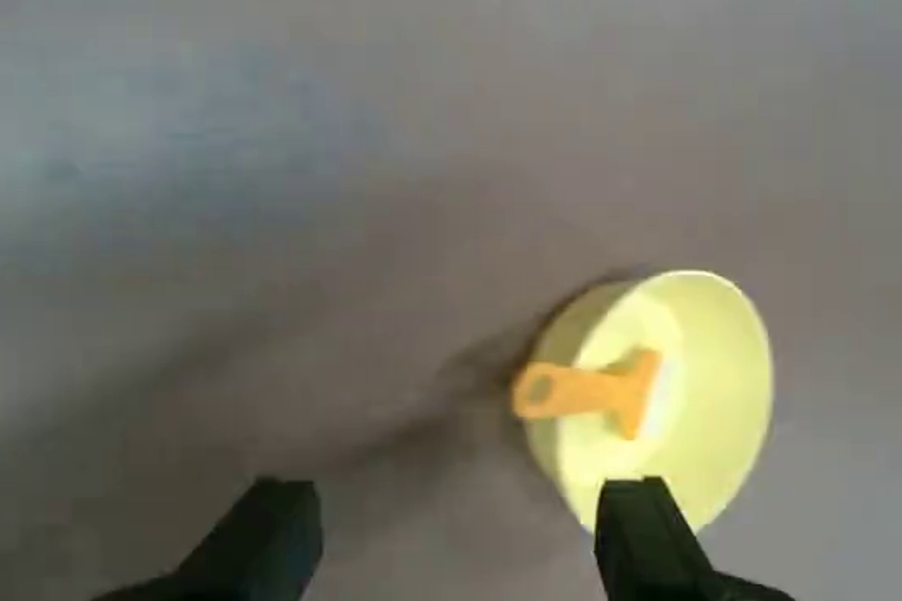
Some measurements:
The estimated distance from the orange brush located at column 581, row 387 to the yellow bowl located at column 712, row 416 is 9.9 centimetres.
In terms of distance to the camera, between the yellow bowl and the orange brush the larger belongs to the yellow bowl.
